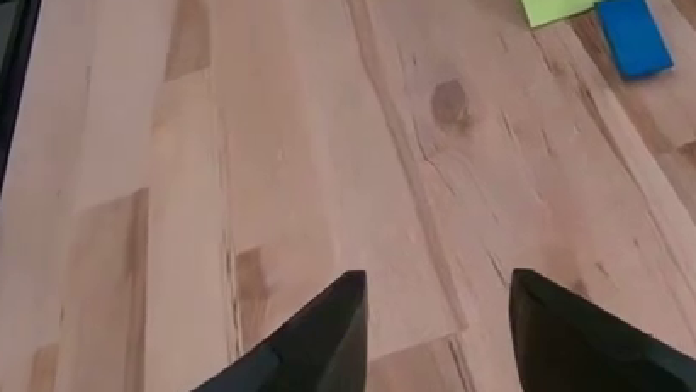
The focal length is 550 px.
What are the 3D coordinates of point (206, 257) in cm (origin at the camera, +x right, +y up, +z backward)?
(-6.2, -2.7, -25.1)

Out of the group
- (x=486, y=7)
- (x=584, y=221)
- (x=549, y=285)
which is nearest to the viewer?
(x=549, y=285)

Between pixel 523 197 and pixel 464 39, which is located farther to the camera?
pixel 464 39

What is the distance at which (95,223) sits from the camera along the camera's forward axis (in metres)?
0.28

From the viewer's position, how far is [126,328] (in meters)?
0.25

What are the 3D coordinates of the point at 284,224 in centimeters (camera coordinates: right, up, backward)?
(-2.7, -1.3, -24.6)

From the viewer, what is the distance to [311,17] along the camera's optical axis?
31.2 cm

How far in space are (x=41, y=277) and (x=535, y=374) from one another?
0.855 feet

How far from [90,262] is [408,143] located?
16.1 centimetres

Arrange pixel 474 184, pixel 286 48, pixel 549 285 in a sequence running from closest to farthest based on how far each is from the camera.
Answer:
pixel 549 285
pixel 474 184
pixel 286 48

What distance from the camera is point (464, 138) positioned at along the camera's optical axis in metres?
0.24

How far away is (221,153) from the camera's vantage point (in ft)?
0.92

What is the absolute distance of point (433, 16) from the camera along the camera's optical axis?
28.1 cm

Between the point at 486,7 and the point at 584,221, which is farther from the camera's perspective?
the point at 486,7

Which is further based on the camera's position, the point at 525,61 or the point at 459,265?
the point at 525,61

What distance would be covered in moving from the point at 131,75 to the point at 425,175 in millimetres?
201

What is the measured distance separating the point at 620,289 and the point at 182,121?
0.751 ft

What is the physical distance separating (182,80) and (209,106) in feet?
0.10

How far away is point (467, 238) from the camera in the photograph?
0.698 ft

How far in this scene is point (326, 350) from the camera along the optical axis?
7.2 cm

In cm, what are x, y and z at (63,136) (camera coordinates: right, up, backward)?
(-16.2, 3.4, -32.8)

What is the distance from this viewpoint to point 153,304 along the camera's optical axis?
247 millimetres

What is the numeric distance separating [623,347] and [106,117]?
1.036 ft
